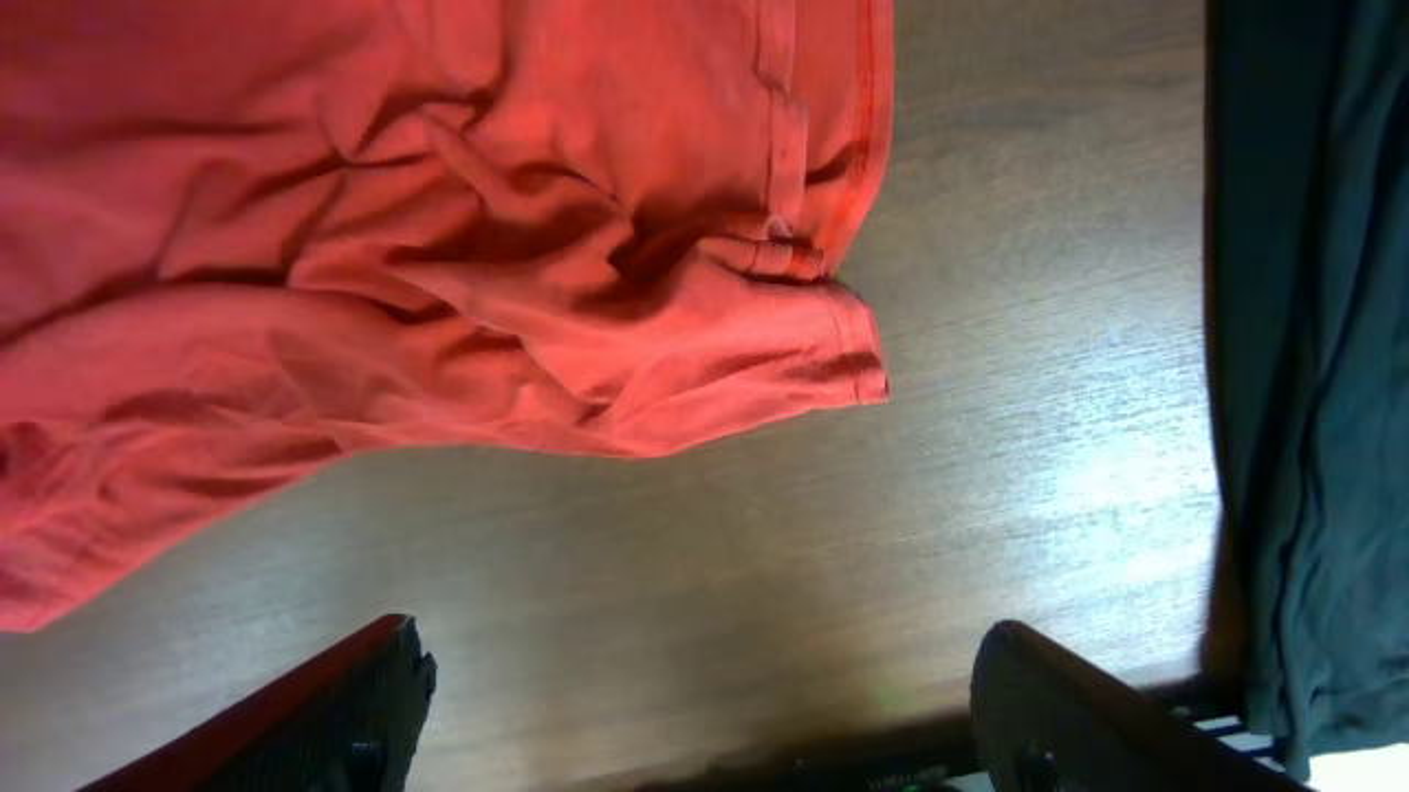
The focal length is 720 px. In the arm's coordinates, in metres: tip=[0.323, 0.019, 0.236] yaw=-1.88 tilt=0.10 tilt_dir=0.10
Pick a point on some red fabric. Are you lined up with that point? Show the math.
Red fabric: at (399, 221)
Going straight down, the gripper lands at: (722, 309)
Offset right in the image ~ -0.139 m
Offset up in the image ~ 0.033 m
Image right, in the arm's axes = (cos(yaw), sin(yaw)) = (cos(-1.88), sin(-1.88)) = (-0.304, -0.953)
Image up, in the arm's axes = (-sin(yaw), cos(yaw)) = (0.953, -0.304)
Move = offset right * image right + offset up * image up = -0.139 * (-0.304, -0.953) + 0.033 * (0.953, -0.304) = (0.074, 0.122) m
Goal = tip + move = (0.323, 0.019) + (0.074, 0.122) = (0.397, 0.141) m
Length of the move = sqrt(0.074**2 + 0.122**2) = 0.143 m
Lined up (within 0.02 m)? 0.143 >= 0.02, so no
